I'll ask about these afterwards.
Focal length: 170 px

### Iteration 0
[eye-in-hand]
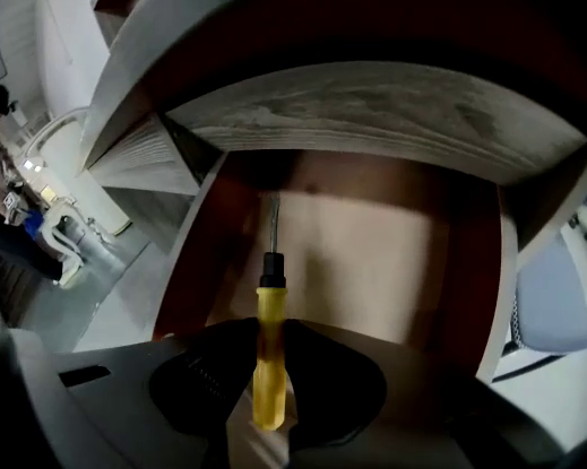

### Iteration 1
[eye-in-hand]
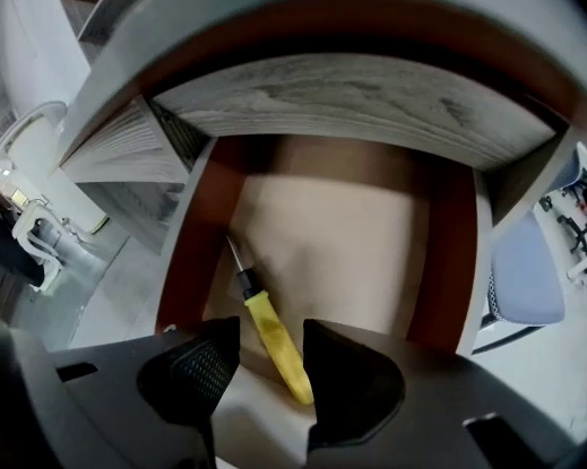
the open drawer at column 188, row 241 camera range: 117 mm
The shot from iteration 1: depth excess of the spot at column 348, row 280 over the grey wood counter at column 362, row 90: 77 mm
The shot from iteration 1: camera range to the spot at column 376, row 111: 72 mm
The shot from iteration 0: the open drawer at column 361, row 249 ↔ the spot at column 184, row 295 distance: 150 mm
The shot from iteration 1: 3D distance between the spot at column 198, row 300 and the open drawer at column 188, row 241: 64 mm
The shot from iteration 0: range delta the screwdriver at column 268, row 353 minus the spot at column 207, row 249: -38 mm
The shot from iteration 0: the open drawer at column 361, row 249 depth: 136 mm
